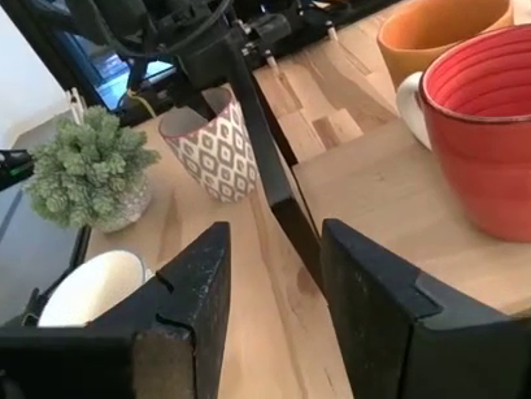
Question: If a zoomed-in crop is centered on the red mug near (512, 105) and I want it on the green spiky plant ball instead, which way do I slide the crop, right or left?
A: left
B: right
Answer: A

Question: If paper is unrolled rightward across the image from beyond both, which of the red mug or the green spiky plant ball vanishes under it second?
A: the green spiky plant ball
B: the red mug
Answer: B

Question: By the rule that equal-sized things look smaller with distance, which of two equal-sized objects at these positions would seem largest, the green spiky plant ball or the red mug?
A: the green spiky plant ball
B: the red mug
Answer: B

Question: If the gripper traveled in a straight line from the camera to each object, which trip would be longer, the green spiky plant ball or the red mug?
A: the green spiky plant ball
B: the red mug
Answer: A

